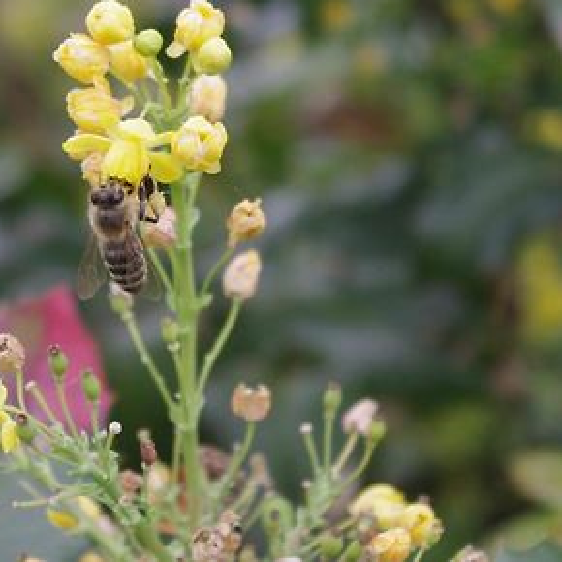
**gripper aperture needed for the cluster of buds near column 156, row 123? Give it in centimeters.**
1.7 centimeters

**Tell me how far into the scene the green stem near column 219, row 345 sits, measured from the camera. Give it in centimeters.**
24.0 centimeters

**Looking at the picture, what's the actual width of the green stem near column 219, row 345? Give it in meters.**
0.001 meters

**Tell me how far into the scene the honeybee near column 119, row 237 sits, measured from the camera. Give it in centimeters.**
24.4 centimeters

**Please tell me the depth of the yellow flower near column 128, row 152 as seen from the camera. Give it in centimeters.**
22.3 centimeters

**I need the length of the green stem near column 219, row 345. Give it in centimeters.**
1.2 centimeters

